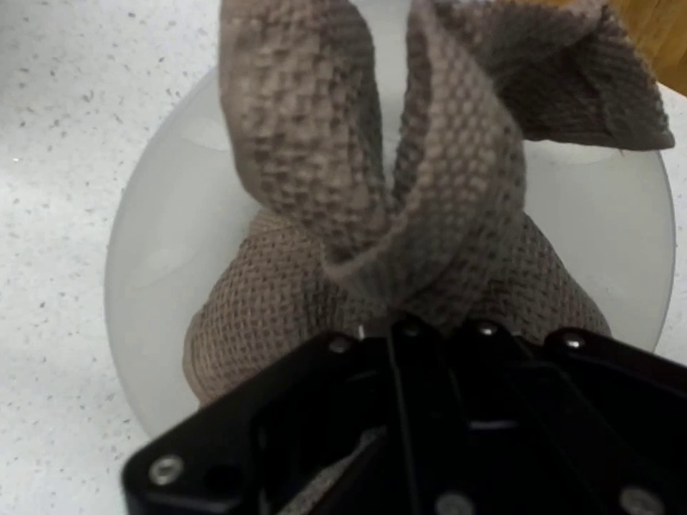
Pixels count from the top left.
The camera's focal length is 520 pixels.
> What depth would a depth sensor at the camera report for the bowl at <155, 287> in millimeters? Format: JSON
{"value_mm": 178}
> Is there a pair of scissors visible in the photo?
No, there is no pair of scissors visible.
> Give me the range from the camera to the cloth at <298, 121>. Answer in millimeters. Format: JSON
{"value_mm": 110}
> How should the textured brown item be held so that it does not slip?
Pinch a fold firmly.
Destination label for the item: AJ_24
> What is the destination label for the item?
AJ_24
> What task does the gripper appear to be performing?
The gripper appears to be moving a cloth into or out of a bowl.
